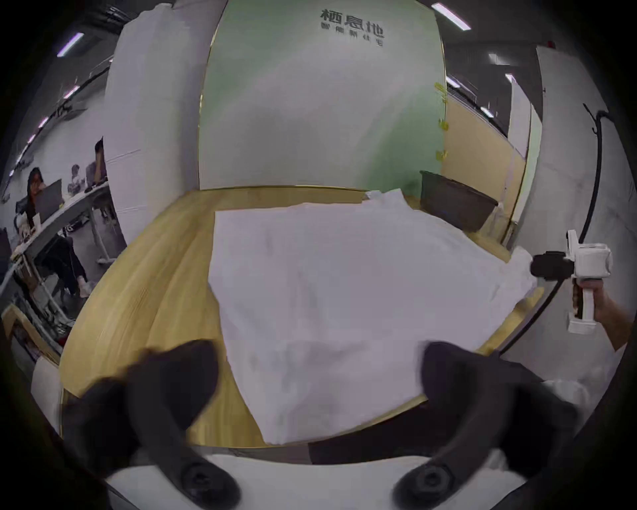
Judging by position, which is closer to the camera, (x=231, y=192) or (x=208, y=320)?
(x=208, y=320)

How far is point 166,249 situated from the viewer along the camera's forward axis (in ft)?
0.932

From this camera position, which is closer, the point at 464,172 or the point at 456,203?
the point at 456,203

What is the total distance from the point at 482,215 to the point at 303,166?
0.705m

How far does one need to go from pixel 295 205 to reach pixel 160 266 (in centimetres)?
38.4

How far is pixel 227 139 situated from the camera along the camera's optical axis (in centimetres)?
54.1

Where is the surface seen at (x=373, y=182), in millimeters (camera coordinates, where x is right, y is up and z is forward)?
(243, 323, 772)

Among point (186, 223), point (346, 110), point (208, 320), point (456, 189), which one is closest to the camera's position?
point (208, 320)

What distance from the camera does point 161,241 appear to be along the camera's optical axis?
303 mm

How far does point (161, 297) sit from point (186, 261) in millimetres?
85

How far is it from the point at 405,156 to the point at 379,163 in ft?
0.507

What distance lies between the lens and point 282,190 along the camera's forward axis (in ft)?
2.114

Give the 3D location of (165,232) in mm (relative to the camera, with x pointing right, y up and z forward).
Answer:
(-347, 51, 334)

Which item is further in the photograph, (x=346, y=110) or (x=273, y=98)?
(x=346, y=110)

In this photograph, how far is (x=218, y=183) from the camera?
60.3cm

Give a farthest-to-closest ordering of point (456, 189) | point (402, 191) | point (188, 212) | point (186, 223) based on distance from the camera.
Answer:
point (402, 191)
point (456, 189)
point (188, 212)
point (186, 223)

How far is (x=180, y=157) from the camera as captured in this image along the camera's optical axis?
0.493m

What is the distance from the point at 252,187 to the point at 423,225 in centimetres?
59.4

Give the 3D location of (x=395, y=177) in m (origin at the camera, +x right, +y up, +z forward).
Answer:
(0.356, 0.366, 0.786)

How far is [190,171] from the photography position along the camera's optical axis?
0.573 m

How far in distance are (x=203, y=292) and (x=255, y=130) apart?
605 mm

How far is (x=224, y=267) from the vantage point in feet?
0.853

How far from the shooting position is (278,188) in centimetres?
67.0
